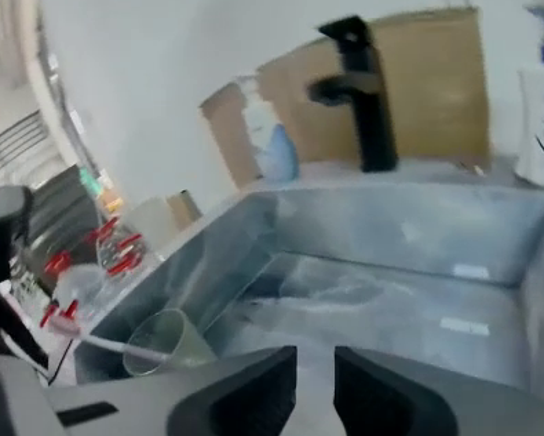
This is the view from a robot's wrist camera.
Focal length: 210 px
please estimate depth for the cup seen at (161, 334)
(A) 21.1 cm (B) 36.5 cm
A
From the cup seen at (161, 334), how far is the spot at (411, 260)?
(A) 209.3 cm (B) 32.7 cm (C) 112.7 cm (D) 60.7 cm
B
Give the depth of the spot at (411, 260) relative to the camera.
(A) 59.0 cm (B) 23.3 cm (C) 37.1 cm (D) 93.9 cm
B
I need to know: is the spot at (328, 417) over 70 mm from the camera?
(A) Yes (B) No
A
